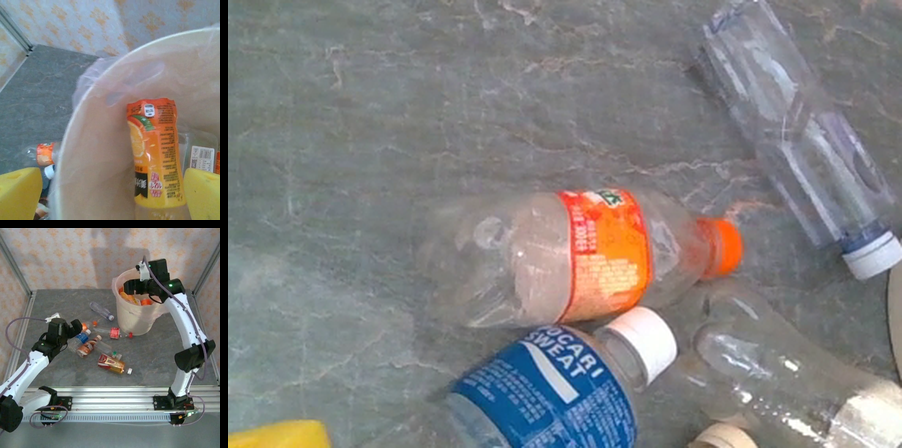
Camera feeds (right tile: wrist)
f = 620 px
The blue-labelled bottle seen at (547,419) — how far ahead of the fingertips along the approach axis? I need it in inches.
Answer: 3.5 inches
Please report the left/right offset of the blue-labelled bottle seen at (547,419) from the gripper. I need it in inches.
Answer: Left: 1.2 inches
